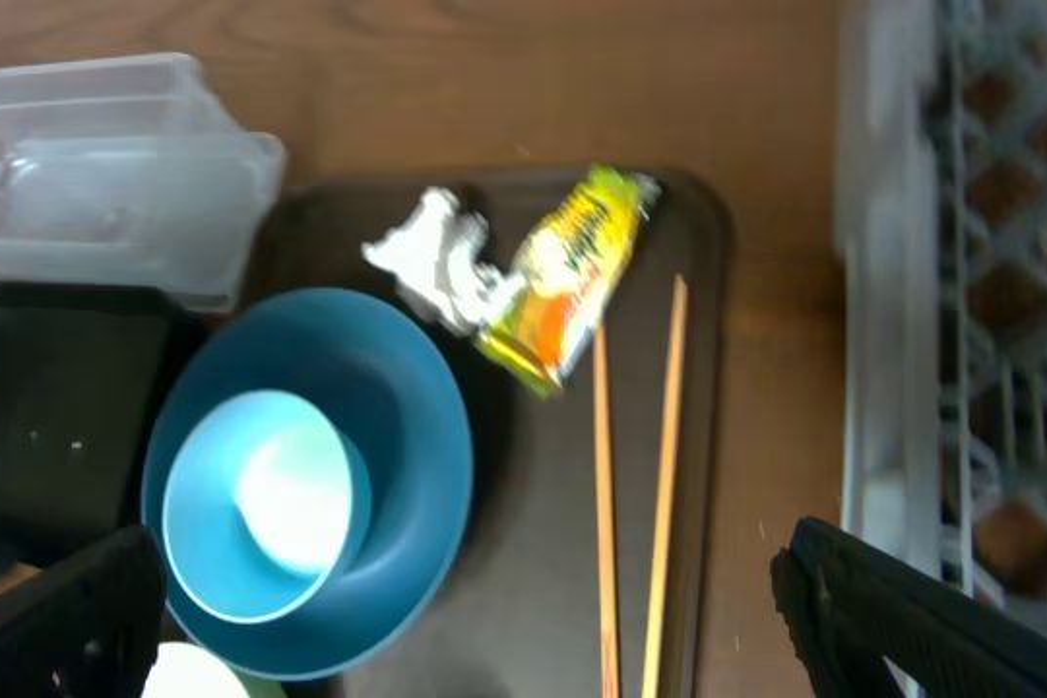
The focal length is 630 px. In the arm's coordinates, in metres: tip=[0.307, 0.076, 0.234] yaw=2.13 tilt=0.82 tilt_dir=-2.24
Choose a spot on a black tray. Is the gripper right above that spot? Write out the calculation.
Black tray: at (499, 642)
Where the gripper would land: (627, 565)
Offset right in the picture ≈ -0.066 m
Offset up in the picture ≈ -0.037 m
Picture right, in the arm's axes = (cos(yaw), sin(yaw)) = (cos(2.13), sin(2.13)) = (-0.531, 0.848)
Picture up, in the arm's axes = (-sin(yaw), cos(yaw)) = (-0.848, -0.531)
Move = offset right × picture right + offset up × picture up = -0.066 × (-0.531, 0.848) + (-0.037) × (-0.848, -0.531) = (0.066, -0.036) m
New position = tip + move = (0.307, 0.076) + (0.066, -0.036) = (0.373, 0.040) m
Length of the move = √(0.066² + (-0.036)²) = 0.075 m
Lined up (within 0.02 m)? 0.075 ≥ 0.02, so no
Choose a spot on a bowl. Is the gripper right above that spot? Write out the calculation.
Bowl: at (266, 505)
Where the gripper would land: (627, 565)
Offset right in the picture ≈ -0.209 m
Offset up in the picture ≈ 0.033 m
Picture right, in the arm's axes = (cos(yaw), sin(yaw)) = (cos(2.13), sin(2.13)) = (-0.531, 0.848)
Picture up, in the arm's axes = (-sin(yaw), cos(yaw)) = (-0.848, -0.531)
Move = offset right × picture right + offset up × picture up = -0.209 × (-0.531, 0.848) + 0.033 × (-0.848, -0.531) = (0.083, -0.195) m
New position = tip + move = (0.307, 0.076) + (0.083, -0.195) = (0.390, -0.119) m
Length of the move = √(0.083² + (-0.195)²) = 0.212 m
Lined up (within 0.02 m)? 0.212 ≥ 0.02, so no
